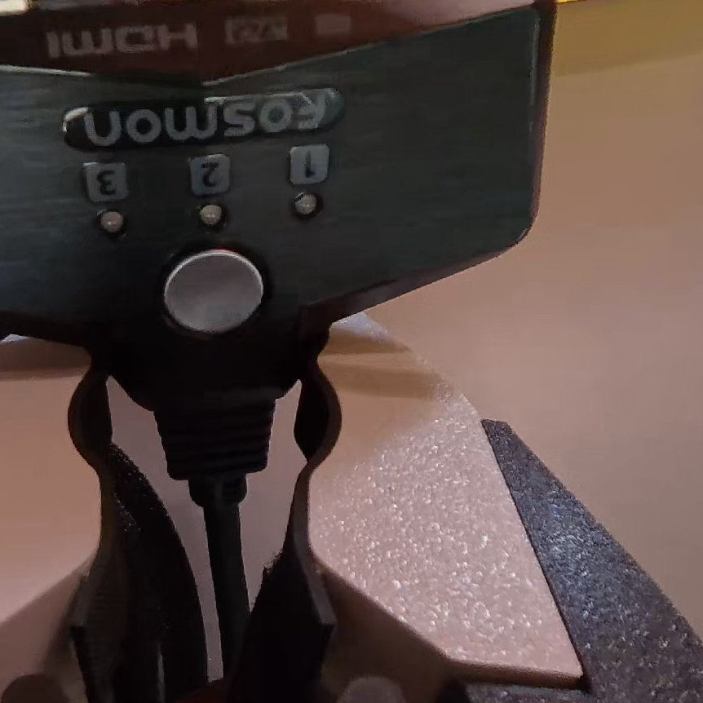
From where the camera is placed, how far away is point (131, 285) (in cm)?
8.9

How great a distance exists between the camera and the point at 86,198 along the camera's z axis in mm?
81

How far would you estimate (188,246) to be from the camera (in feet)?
0.292

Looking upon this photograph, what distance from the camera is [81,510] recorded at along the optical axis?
0.073 m

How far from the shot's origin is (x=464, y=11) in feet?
0.291

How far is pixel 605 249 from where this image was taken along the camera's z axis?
0.253 m

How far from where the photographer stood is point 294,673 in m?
0.144

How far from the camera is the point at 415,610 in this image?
0.234 feet

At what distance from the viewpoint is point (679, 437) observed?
221mm
